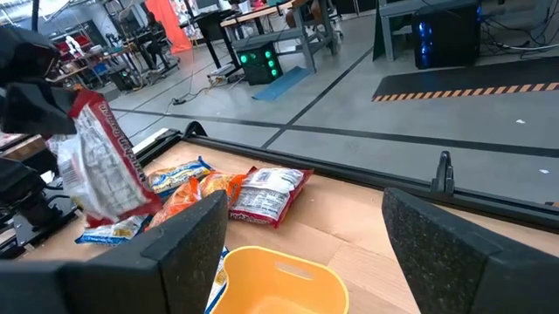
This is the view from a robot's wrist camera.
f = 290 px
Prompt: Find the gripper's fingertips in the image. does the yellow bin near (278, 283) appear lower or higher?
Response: lower

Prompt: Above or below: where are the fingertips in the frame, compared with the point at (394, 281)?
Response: above

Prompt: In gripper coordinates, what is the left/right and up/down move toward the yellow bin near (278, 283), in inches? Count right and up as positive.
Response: (-0.4, -6.7)

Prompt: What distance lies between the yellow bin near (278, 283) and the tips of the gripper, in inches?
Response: 8.4

